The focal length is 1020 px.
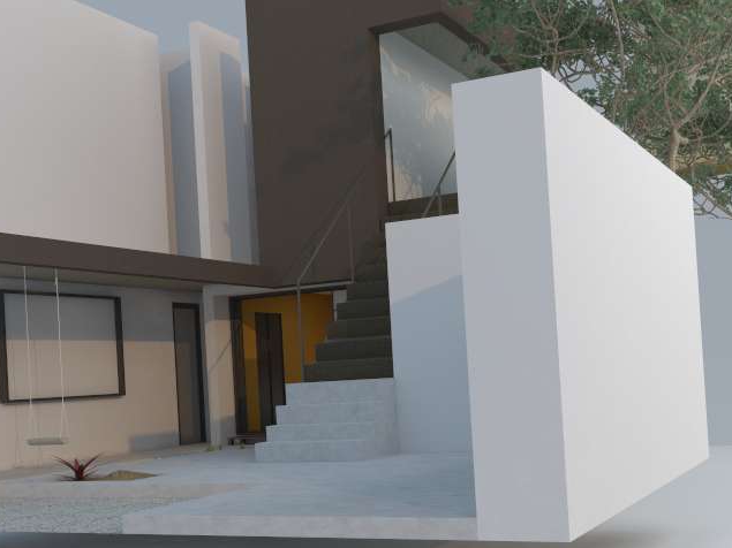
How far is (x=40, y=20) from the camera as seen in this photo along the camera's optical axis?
12.8 metres

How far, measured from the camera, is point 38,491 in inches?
342

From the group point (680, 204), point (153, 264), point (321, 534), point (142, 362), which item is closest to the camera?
point (321, 534)

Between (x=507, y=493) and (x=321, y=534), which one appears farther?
(x=321, y=534)

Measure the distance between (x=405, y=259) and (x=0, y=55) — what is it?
18.6ft

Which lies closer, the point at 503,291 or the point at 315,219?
the point at 503,291

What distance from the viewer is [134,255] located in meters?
10.9

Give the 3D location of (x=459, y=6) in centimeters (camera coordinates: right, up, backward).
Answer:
(105, 300, -1165)

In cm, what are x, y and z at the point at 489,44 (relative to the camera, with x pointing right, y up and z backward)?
(145, 269, -1213)

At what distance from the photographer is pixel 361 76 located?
12.7m

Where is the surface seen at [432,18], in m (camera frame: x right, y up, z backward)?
(0.81, 3.06, -12.49)

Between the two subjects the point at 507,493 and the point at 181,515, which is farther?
the point at 181,515

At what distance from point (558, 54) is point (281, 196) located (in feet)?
13.4

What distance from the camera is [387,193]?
502 inches

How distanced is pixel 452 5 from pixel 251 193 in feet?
19.4

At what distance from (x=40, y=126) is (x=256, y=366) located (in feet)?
14.4

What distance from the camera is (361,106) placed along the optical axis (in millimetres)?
12664

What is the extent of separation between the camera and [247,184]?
1494 cm

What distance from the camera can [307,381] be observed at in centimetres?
1052

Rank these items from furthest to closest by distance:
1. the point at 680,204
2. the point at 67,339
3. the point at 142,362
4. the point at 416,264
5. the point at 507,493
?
the point at 142,362 > the point at 67,339 > the point at 416,264 > the point at 680,204 > the point at 507,493

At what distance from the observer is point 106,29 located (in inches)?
546

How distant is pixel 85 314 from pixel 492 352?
879 centimetres

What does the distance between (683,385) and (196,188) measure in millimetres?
9139
